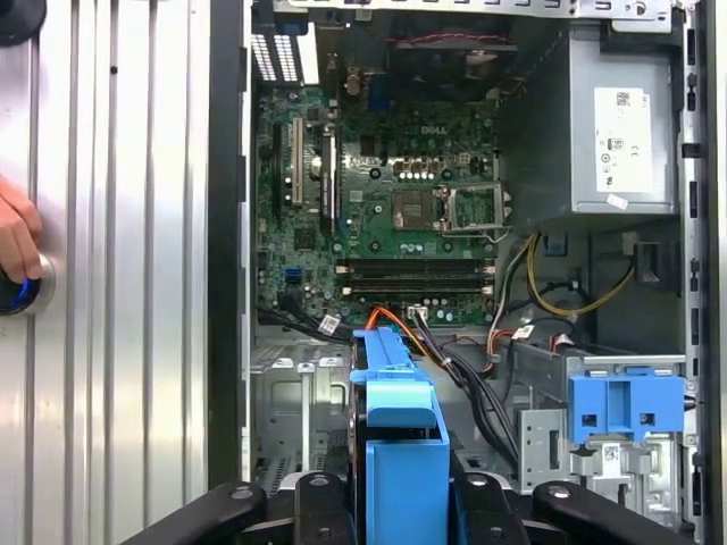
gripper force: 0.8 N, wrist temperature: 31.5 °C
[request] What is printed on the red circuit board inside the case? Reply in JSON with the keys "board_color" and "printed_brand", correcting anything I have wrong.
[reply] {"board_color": "green, not red", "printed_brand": "DELL"}
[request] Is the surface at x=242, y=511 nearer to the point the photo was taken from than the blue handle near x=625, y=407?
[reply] yes
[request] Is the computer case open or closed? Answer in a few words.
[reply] Open, with its insides exposed.
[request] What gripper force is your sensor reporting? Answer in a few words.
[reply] 0.8 N
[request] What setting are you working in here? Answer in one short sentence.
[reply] I'm working over the inside of a desktop computer case, beside a ridged metallic surface.
